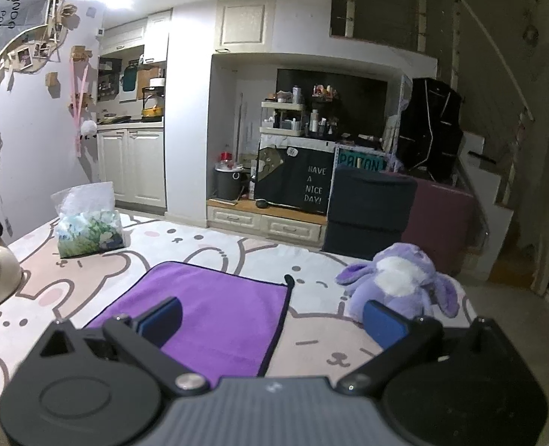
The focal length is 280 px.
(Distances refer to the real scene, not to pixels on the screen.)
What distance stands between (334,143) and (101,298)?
1.860 metres

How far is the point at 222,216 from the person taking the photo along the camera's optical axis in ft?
7.768

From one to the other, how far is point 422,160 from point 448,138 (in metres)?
0.260

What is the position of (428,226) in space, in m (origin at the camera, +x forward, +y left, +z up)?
(1.662, -1.027, -0.012)

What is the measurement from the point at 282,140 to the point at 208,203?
32.56 inches

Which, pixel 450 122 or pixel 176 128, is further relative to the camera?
pixel 176 128

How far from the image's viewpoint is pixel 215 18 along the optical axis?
1.709 m

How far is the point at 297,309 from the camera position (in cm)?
46.9

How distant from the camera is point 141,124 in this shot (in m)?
2.252

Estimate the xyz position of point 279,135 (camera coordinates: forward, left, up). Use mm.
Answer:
(2102, -35, 680)

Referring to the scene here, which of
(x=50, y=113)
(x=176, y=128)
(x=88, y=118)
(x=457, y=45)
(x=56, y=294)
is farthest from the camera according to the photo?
(x=176, y=128)

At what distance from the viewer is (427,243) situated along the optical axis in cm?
170.2

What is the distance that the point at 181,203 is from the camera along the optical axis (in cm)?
242.9

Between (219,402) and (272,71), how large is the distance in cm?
257.8

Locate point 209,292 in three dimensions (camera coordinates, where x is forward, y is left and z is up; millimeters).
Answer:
(485, 117, -124)

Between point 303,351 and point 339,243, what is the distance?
93.9cm

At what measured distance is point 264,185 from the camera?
7.447ft

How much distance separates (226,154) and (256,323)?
7.062 feet

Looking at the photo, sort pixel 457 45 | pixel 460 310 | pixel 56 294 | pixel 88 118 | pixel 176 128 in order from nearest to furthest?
pixel 56 294, pixel 460 310, pixel 88 118, pixel 457 45, pixel 176 128

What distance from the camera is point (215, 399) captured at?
0.160ft

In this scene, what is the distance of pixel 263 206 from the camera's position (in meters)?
2.288

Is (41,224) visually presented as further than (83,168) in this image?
No

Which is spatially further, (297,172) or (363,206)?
(297,172)
